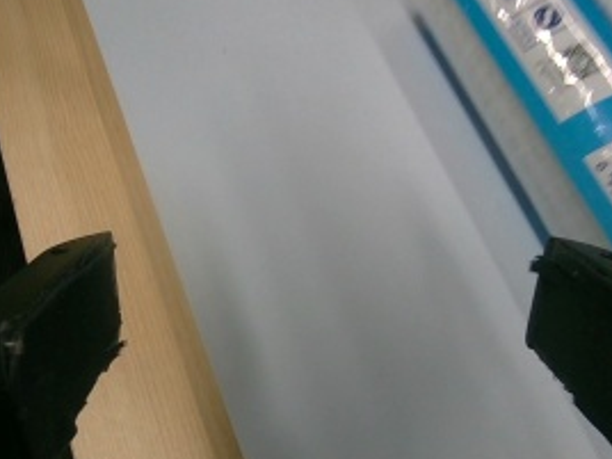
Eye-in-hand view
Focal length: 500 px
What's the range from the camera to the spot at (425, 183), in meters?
The depth is 0.224 meters.
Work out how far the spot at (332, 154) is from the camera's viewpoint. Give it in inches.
Roughly 8.8 inches from the viewpoint.
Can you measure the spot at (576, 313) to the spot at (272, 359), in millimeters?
I get 119 millimeters.
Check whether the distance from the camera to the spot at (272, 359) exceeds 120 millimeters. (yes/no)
yes
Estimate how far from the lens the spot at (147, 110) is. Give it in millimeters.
About 216 millimeters from the camera.
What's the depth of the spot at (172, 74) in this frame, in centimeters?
Its depth is about 22.5 centimeters.
